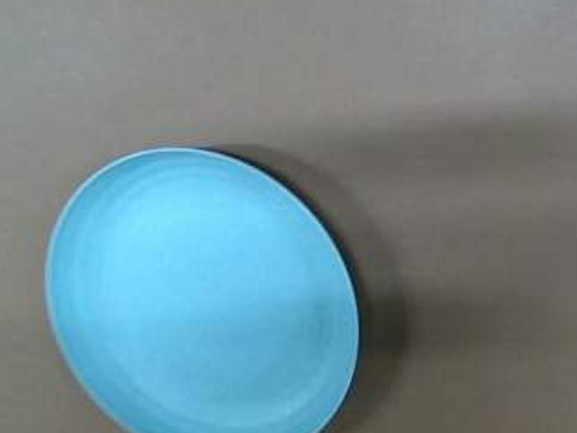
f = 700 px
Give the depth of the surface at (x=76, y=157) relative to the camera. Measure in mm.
455 mm
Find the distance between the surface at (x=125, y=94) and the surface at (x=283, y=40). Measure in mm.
104 mm
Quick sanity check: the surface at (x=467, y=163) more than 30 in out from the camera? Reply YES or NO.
NO
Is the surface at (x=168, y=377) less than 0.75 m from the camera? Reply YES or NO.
YES
